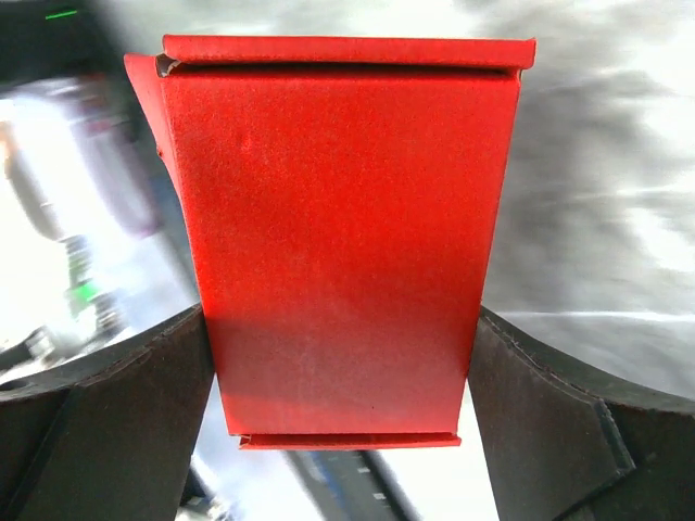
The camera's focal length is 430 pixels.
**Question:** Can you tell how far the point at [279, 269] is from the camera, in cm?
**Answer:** 11.6 centimetres

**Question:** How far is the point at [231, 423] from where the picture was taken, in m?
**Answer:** 0.145 metres

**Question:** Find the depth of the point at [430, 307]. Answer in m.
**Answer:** 0.123 metres

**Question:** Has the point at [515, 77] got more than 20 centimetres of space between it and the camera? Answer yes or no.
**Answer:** no

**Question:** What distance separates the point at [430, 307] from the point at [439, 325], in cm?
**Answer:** 0.7 centimetres

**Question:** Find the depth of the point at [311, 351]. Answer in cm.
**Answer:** 13.0 centimetres

